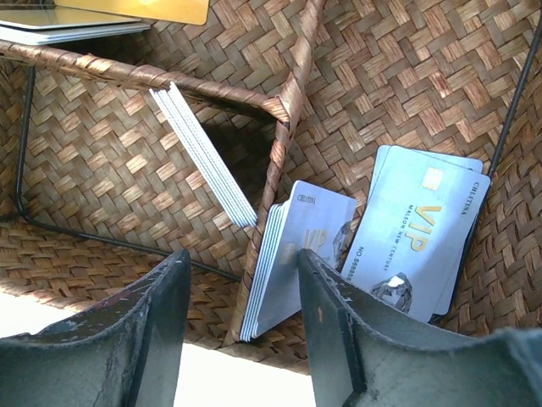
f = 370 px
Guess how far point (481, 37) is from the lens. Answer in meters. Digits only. 0.190
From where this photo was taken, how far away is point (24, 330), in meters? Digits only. 0.227
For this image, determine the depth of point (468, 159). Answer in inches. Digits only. 7.8
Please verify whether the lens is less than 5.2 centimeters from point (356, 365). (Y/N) N
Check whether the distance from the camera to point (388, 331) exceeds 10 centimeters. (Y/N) N
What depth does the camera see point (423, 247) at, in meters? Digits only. 0.206
